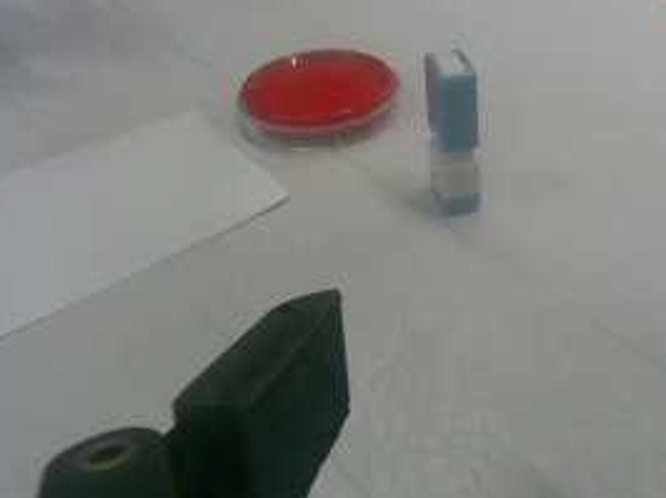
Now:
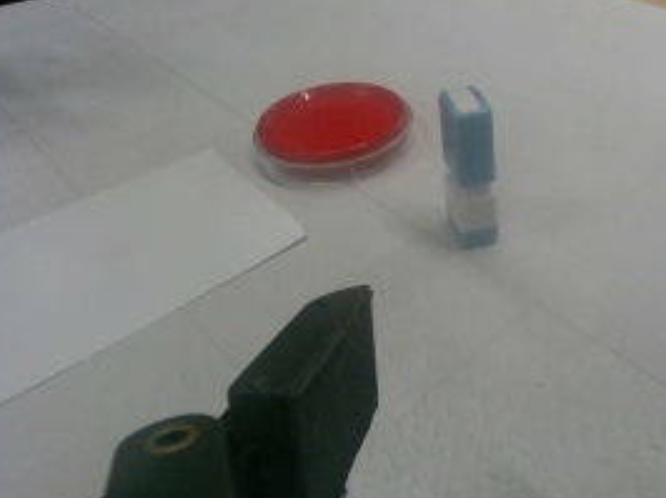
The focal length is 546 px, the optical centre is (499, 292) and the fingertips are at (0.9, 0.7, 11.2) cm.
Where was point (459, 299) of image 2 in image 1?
[439, 264]
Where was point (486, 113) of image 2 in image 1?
[472, 77]
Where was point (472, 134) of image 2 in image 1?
[457, 97]
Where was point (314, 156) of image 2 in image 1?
[298, 120]
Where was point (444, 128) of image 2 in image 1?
[429, 92]
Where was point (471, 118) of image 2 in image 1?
[456, 81]
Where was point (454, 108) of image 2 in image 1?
[439, 70]
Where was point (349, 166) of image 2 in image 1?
[333, 131]
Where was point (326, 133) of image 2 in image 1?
[312, 98]
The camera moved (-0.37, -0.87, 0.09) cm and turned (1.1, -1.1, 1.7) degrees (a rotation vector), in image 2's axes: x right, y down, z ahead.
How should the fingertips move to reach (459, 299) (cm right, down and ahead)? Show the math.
In image 1: (439, 264)
Lens distortion: small
Corrected for the turn = (439, 264) rotated by (-1.1, 1.1, -1.7) degrees = (449, 276)
Shift in y = 276 − 299 = -23 px
Pixels from centre = 276 − 292 = -16 px
Depth = (focal length × move down − pixels from centre × move ahead) ÷ shift = (546 × (-0.87) − (-16) × 0.09) ÷ (-23) = (-475.02 − (-1.44)) ÷ (-23) = -473.58 ÷ (-23) = 20.6 cm
Right of the camera = (x − centre x) × depth ÷ focal length = (459 − 499) × 20.6 ÷ 546 = -1.5 cm
Down from the camera = (y − centre y) × depth ÷ focal length = (299 − 292) × 20.6 ÷ 546 = 0.3 cm
From the fingertips = (right, down, depth) − fingertips = (-1.5, 0.3, 20.6) − (0.9, 0.7, 11.2) = (-2.4, -0.4, 9.4) cm
Between the fingers? no
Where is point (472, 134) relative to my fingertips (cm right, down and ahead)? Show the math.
In image 1: (457, 97)
Lens distortion: small
Corrected for the turn = (457, 97) rotated by (-1.1, 1.1, -1.7) degrees = (462, 110)
Shift in y = 110 − 134 = -24 px
Pixels from centre = 110 − 292 = -182 px
Depth = (focal length × move down − pixels from centre × move ahead) ÷ shift = (546 × (-0.87) − (-182) × 0.09) ÷ (-24) = (-475.02 − (-16.38)) ÷ (-24) = -458.64 ÷ (-24) = 19.1 cm
Right of the camera = (x − centre x) × depth ÷ focal length = (472 − 499) × 19.1 ÷ 546 = -0.9 cm
Down from the camera = (y − centre y) × depth ÷ focal length = (134 − 292) × 19.1 ÷ 546 = -5.5 cm
From the fingertips = (right, down, depth) − fingertips = (-0.9, -5.5, 19.1) − (0.9, 0.7, 11.2) = (-1.8, -6.2, 7.9) cm
Between the fingers? no
